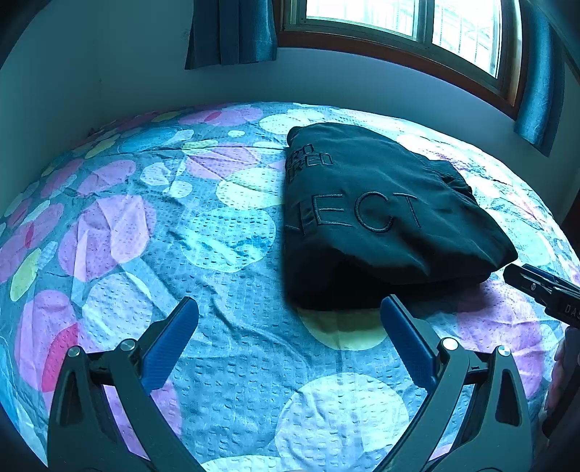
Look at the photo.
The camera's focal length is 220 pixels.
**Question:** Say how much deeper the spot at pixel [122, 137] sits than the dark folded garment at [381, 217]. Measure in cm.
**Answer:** 28 centimetres.

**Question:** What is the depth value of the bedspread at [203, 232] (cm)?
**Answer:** 23 centimetres.

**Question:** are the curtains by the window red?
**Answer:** No, the curtains are blue.

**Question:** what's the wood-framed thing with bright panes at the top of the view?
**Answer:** It's a window.

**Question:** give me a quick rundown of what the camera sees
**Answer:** A dark folded garment with raised lettering lies on a bed with a blue, patterned cover. Black gripper fingers with blue-grey pads reach in from the bottom edge, and part of another black device shows at the right. Behind the bed are a wall and a wood-framed window with blue curtains.

